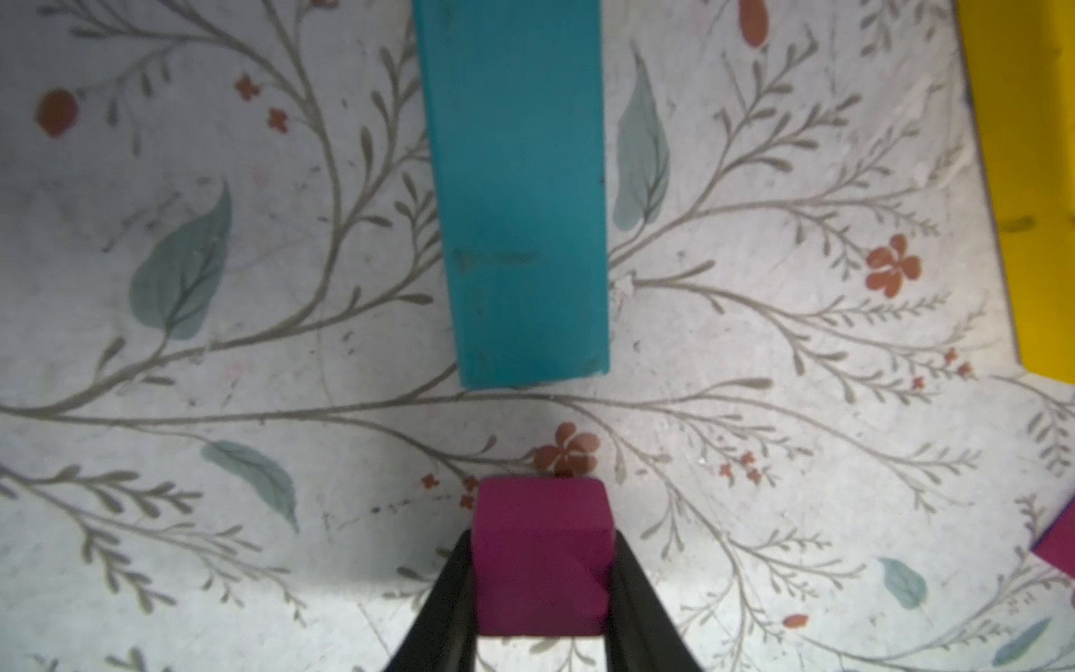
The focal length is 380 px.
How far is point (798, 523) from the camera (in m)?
0.104
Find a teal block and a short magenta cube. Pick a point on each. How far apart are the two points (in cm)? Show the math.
Teal block: pixel (509, 57), depth ~ 5.8 cm
Short magenta cube: pixel (543, 533), depth ~ 7.5 cm
Gap across the image ~ 7.7 cm
Depth gap = 7.5 - 5.8 = 1.7 cm
Straight-line distance = sqrt(gap across the image**2 + depth gap**2) = sqrt(7.7**2 + 1.7**2) = 7.9 cm
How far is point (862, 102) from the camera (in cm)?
7.8
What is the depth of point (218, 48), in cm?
6.5
